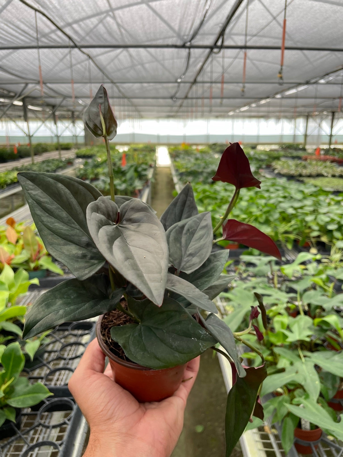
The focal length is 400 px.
What's the depth of the plant stem seen at (109,168) in this frame? Answer: Roughly 0.456 m.
What's the depth of the philodendron leaf seen at (131,243) in this frame? Answer: Roughly 0.387 m.
What's the depth of the orange plastic pot seen at (143,376) in this frame? Answer: Roughly 0.517 m.
